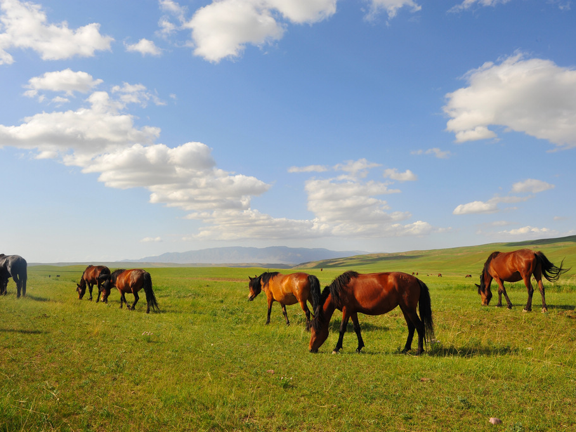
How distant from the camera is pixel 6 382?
6750 millimetres

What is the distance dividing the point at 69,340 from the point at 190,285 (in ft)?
68.1

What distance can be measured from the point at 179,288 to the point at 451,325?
19.9m

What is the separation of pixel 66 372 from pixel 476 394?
30.0 feet

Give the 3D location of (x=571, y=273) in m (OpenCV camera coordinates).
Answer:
(39.93, 8.22, 47.51)

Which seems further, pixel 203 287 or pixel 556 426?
pixel 203 287

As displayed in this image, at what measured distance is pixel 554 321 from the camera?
12.4 meters

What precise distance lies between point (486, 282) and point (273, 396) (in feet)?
47.3

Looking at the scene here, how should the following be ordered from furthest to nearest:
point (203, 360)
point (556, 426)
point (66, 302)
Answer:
1. point (66, 302)
2. point (203, 360)
3. point (556, 426)

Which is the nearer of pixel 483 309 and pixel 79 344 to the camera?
pixel 79 344

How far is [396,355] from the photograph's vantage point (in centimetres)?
972

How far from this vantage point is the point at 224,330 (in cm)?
1307

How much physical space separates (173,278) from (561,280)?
38.7 m

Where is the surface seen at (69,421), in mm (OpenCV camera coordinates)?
(-3777, 3554, 5535)

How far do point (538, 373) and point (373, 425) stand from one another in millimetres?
5157

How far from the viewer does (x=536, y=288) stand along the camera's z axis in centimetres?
2205

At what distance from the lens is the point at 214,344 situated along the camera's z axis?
1068 centimetres

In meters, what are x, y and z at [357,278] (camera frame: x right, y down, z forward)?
(2.22, 2.03, 10.60)

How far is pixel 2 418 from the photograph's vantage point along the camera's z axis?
5.36 m

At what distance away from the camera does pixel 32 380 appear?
702cm

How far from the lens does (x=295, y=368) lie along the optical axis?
8.63m

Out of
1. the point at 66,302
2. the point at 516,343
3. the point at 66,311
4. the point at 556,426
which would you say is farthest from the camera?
the point at 66,302
